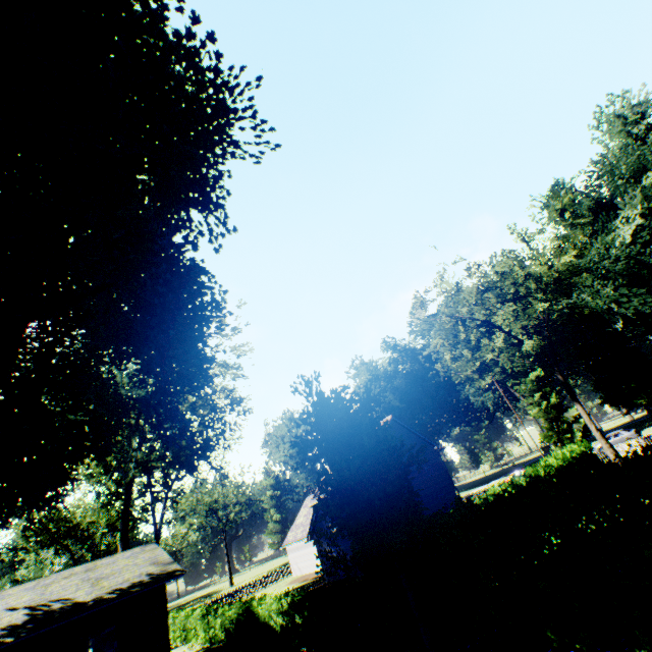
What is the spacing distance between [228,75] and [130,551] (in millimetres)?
24431

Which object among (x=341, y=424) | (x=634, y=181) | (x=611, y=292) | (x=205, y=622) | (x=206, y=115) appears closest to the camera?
(x=206, y=115)

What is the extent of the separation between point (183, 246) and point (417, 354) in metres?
67.9

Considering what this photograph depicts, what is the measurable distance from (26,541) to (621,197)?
96.3m

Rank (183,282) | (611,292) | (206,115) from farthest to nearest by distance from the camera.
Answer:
1. (611,292)
2. (183,282)
3. (206,115)

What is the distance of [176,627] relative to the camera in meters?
27.8

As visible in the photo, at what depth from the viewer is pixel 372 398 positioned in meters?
11.8

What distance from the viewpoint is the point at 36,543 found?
42.0 m

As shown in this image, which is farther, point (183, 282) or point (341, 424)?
point (183, 282)

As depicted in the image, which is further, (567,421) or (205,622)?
(567,421)

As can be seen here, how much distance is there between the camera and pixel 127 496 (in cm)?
2686

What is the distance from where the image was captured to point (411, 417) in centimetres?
7512

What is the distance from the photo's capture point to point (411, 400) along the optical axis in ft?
246

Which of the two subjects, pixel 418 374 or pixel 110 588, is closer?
pixel 110 588

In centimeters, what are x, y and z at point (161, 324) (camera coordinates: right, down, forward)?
(-675, -6, 1337)

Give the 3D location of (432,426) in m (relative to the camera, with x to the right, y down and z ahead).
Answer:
(22.59, 21.30, 69.19)

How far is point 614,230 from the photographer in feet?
158

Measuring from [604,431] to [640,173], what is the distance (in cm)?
5606

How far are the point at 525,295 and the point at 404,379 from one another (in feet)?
156

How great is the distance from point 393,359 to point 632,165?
168 feet

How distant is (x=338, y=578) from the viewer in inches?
1041

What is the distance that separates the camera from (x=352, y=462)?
10.0 meters

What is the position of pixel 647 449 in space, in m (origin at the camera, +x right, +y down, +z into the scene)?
(7.40, 2.85, 7.50)
